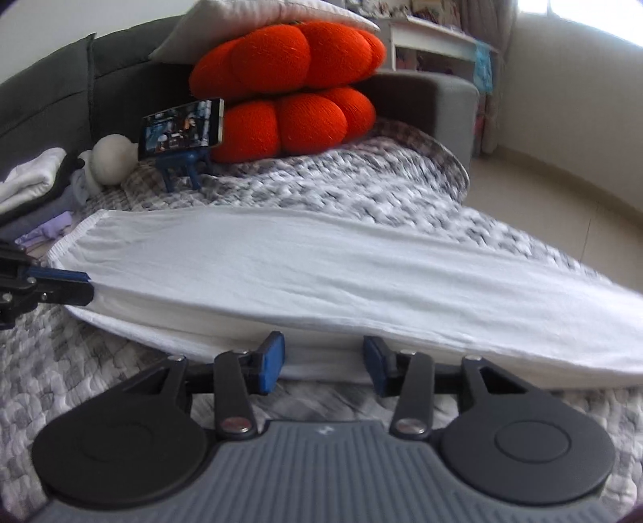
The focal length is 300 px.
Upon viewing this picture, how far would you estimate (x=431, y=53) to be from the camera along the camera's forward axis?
133.7 centimetres

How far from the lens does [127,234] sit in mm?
288

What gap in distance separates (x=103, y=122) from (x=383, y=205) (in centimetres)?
70.6

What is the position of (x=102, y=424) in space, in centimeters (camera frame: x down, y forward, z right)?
(3.4, 4.4, -4.7)

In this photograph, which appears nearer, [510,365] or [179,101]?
[510,365]

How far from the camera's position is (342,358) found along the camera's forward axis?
15.0 cm

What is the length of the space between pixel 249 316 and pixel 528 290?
0.191 m

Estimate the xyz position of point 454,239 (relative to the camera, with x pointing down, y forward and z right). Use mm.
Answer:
(-23, 241, 114)

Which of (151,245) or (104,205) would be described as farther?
(104,205)

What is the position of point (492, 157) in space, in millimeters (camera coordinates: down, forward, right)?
(-700, 1605, 1093)

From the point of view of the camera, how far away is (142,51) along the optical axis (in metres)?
0.516

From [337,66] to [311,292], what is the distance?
1.255ft

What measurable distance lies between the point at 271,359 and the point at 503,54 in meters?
1.999

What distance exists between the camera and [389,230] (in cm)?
24.0

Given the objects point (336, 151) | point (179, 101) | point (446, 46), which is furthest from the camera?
point (446, 46)

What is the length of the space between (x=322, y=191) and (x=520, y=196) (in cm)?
136.4

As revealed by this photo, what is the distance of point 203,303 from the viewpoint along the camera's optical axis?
0.521 feet

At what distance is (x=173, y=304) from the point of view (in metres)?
0.157

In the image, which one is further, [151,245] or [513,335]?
[151,245]

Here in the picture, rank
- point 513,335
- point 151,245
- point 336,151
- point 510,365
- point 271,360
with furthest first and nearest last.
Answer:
point 336,151, point 151,245, point 513,335, point 510,365, point 271,360

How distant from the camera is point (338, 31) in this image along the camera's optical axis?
355mm

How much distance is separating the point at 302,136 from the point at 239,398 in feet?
1.366

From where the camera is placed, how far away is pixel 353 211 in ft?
0.880
